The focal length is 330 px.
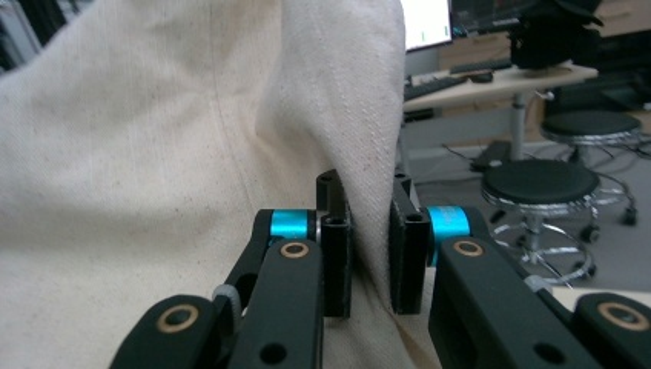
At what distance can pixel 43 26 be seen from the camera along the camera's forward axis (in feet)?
3.47

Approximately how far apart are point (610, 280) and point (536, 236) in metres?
0.29

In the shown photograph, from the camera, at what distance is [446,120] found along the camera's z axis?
1775mm

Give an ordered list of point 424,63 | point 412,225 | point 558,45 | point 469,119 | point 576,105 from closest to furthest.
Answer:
point 412,225
point 558,45
point 469,119
point 576,105
point 424,63

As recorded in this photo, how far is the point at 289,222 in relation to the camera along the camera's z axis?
3.55 inches

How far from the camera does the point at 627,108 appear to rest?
2.05 meters

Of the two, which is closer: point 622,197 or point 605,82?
point 622,197

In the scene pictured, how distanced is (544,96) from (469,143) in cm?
90.3

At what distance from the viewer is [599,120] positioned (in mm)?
1316

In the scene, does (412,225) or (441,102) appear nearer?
(412,225)

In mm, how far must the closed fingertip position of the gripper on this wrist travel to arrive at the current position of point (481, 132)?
1890

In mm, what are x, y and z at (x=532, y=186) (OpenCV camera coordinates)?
(620, 9, 996)

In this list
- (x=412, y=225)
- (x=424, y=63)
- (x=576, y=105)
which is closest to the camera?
(x=412, y=225)

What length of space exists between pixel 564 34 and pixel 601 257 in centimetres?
83.8

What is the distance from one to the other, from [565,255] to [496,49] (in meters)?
1.47

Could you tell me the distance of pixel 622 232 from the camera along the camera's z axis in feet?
4.42

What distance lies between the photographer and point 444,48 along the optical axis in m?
2.25

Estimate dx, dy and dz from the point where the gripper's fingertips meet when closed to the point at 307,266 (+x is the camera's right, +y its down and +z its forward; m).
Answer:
(-0.012, 0.010, -0.046)

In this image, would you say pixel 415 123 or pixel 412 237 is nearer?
pixel 412 237

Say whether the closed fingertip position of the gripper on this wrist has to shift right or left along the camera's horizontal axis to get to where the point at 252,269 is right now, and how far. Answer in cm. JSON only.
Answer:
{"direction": "left", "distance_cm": 2.5}

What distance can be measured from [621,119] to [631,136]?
0.12 m

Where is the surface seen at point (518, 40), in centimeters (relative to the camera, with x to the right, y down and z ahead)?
(75.3, -56.0, 129.6)

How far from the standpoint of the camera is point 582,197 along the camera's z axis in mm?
914

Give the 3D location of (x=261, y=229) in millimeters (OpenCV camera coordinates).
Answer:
(-17, 12, 88)

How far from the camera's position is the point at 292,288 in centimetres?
6.0

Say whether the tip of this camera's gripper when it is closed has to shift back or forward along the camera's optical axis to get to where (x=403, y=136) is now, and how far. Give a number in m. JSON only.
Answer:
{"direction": "forward", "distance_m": 1.719}

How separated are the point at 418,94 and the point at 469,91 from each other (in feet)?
0.64
